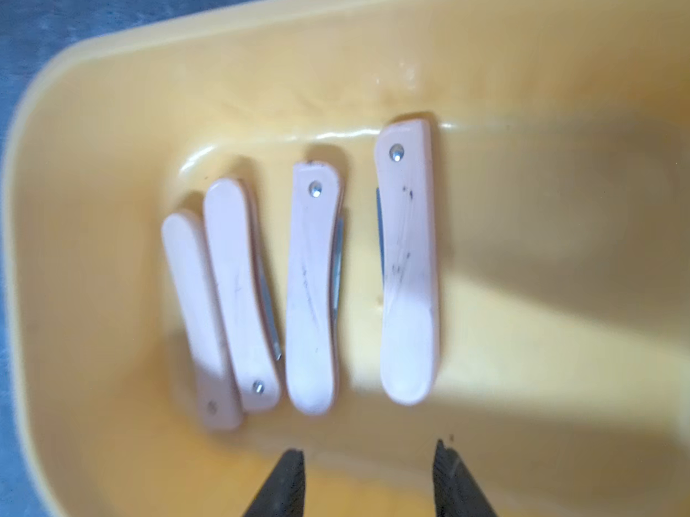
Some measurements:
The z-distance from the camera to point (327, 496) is 0.153 meters.
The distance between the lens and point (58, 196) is 0.143 meters.
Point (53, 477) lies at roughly 0.139 meters from the camera.
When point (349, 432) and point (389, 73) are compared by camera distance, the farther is point (349, 432).
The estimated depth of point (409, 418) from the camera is 0.149 meters.
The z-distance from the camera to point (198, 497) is 0.152 meters.
